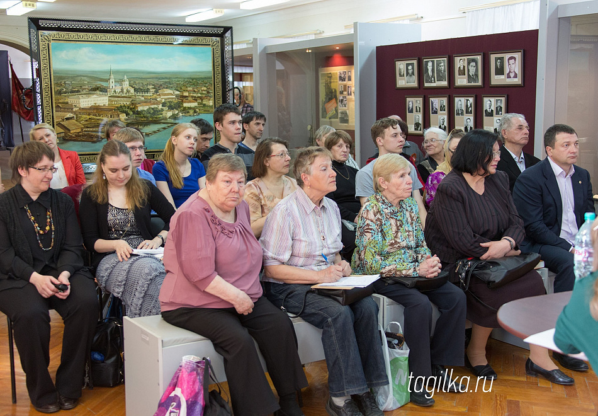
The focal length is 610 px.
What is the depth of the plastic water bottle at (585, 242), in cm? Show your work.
Edges: (585, 213), (581, 278)
Actual size ≈ 22.8 cm
Size in pixels = √((585 − 581)² + (278 − 213)²) = 65 px
Distance = focal length × actual size ÷ size in pixels = 610 × 22.8 ÷ 65 = 214.0 cm
